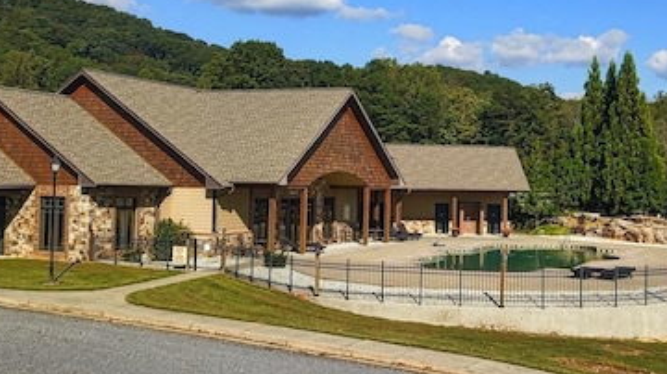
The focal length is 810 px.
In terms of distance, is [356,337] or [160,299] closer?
[356,337]

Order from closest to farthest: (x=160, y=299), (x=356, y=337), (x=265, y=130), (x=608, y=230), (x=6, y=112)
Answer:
(x=356, y=337) < (x=160, y=299) < (x=6, y=112) < (x=265, y=130) < (x=608, y=230)

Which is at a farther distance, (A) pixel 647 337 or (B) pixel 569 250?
(B) pixel 569 250

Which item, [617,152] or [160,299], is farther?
[617,152]

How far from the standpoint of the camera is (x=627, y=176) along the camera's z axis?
57572 millimetres

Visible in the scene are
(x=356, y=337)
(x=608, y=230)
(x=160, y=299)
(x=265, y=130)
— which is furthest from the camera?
(x=608, y=230)

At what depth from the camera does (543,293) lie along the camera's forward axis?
25428mm

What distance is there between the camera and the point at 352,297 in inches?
1005

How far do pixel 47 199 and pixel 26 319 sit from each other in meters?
12.1

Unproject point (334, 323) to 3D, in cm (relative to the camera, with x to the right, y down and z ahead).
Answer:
(5, 358, 2164)

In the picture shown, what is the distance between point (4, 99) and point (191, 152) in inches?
288

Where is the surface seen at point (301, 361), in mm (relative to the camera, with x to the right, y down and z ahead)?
(-606, 3388, 16012)

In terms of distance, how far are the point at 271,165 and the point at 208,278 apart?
9.51 metres

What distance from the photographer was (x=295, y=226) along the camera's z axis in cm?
3829

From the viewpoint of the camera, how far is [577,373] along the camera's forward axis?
16.4m

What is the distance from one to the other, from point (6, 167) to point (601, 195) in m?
42.1

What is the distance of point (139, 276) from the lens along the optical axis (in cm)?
2613

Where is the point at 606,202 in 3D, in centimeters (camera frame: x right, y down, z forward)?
(2016, 119, 5834)

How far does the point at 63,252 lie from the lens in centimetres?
3017

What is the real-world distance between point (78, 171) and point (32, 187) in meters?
2.38

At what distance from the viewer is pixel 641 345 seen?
78.3ft

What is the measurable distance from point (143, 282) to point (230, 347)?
8.89m

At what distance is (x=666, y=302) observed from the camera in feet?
85.0
